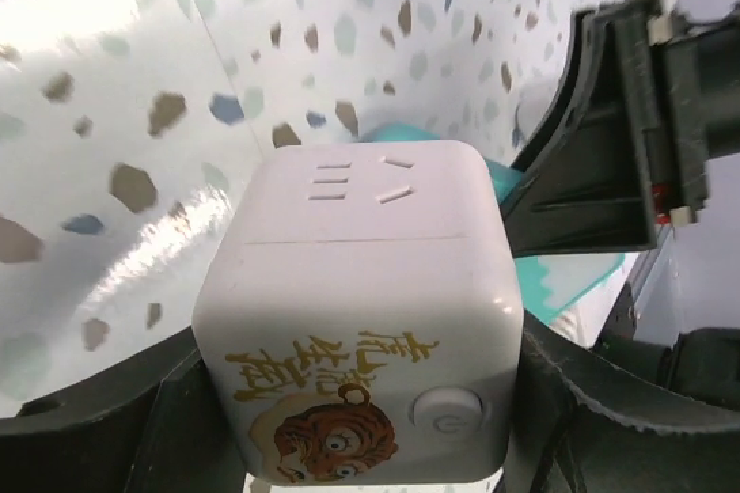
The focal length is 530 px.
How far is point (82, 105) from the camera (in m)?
0.17
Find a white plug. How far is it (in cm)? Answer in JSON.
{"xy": [359, 321], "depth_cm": 8.4}
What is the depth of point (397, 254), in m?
0.09
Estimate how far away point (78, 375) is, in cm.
17.8
